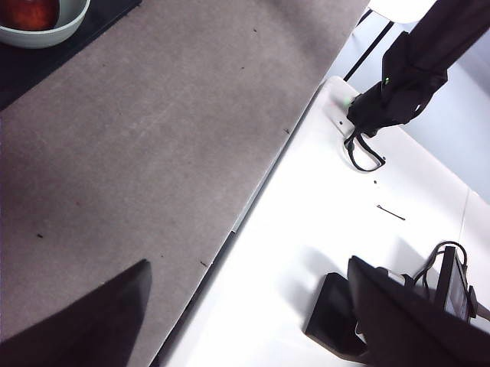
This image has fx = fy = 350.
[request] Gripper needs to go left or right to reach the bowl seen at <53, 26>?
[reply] Left, that's it.
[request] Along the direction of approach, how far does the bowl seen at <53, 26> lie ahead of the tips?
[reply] The bowl seen at <53, 26>: 286 mm.
